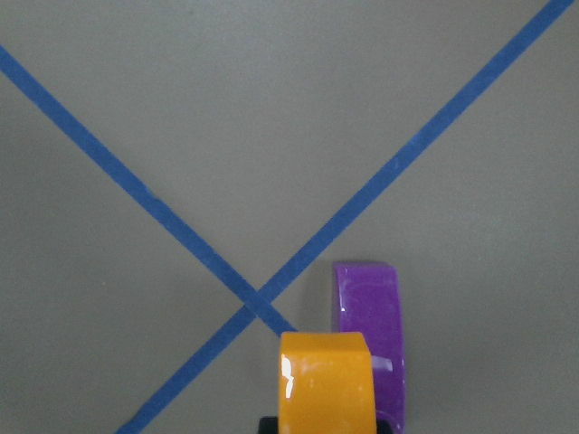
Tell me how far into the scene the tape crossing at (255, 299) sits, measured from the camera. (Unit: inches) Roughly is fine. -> 9 inches or so.
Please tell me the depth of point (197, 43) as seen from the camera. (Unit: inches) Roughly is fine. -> 9 inches or so.
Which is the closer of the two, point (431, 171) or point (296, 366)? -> It's point (296, 366).
